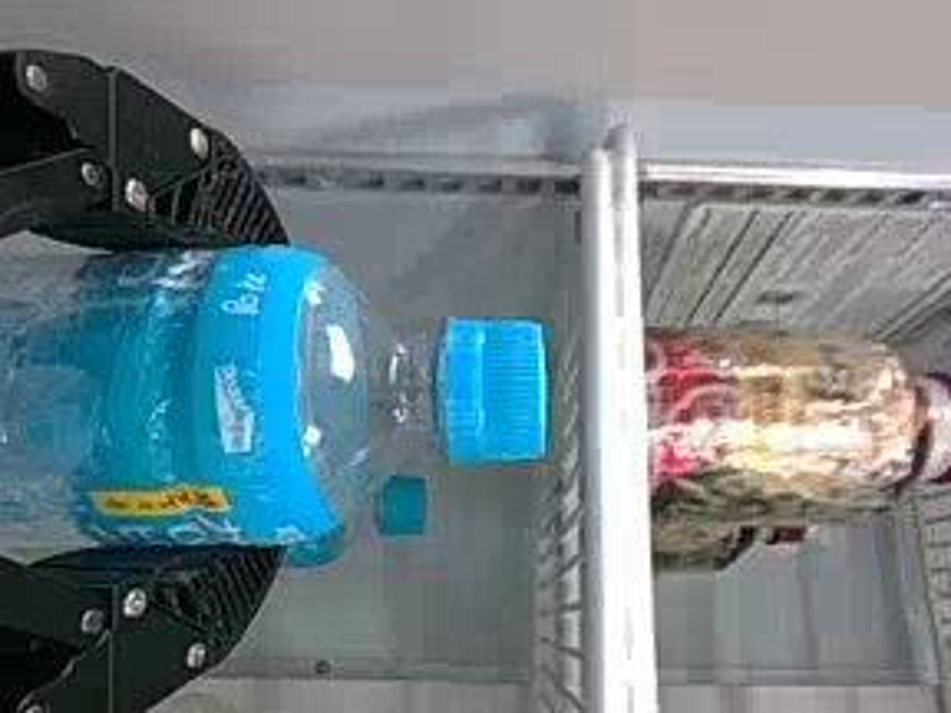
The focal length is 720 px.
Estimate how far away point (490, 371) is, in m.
0.159
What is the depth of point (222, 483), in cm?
14.0
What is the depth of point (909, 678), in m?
0.509
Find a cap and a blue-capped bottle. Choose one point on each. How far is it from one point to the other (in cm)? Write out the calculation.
Cap: pixel (493, 381), depth ≈ 15.9 cm
Blue-capped bottle: pixel (186, 401), depth ≈ 13.8 cm
Difference across the image ≈ 5.8 cm
Depth difference = 15.9 − 13.8 = 2.1 cm
Straight-line distance = √(difference across the image² + depth difference²) = √(5.8² + 2.1²) = 6.2 cm
